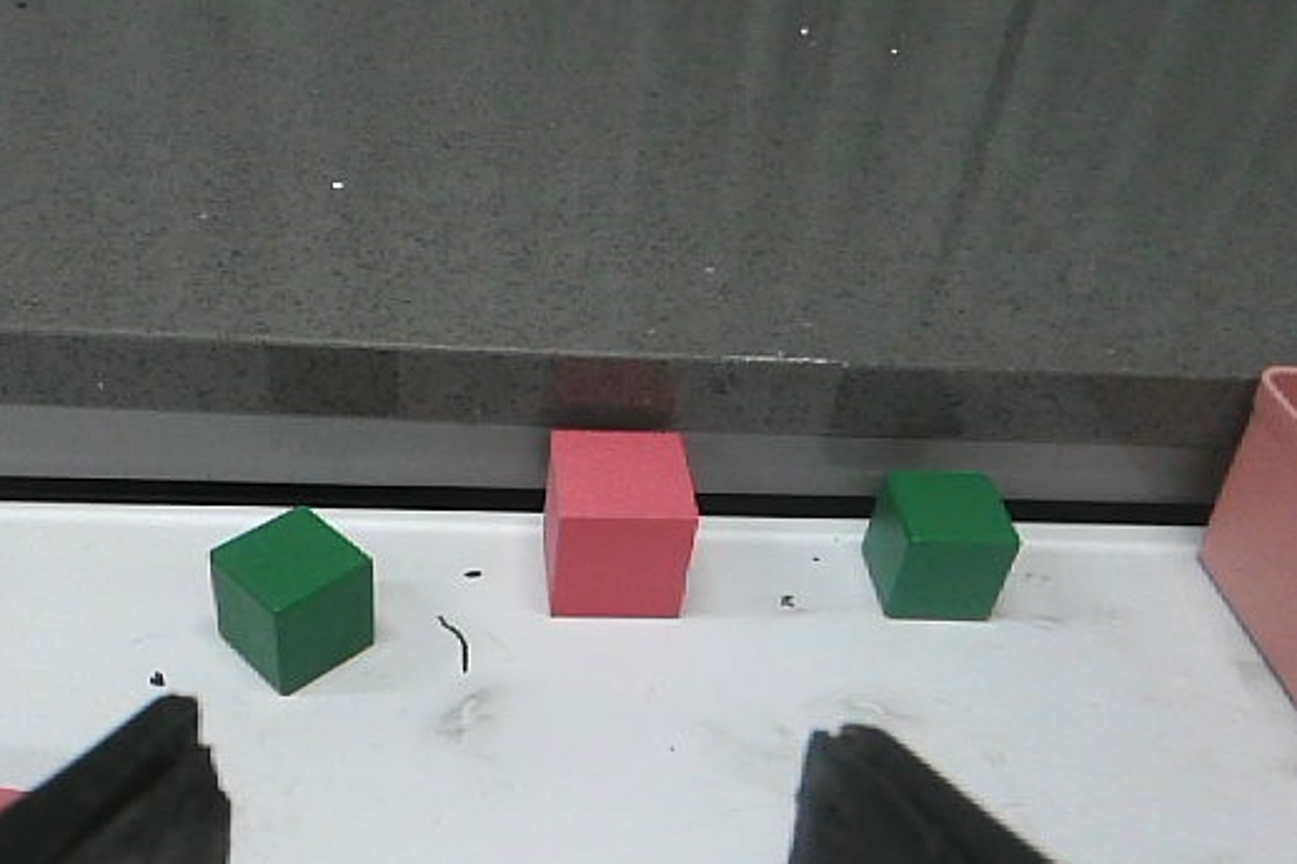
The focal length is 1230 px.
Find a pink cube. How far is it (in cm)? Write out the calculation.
Pixel: (622, 502)
Opposite edges: (620, 432), (620, 614)
Apparent size = 614 − 432 = 182 px
True size ≈ 8.1 cm
Depth = focal length × true size ÷ apparent size = 1230 × 8.1 ÷ 182 = 54.7 cm
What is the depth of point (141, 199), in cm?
62.0
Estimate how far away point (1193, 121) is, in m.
0.787
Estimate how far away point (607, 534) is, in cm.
51.3
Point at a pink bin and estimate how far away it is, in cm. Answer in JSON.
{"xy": [1268, 544], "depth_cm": 54.2}
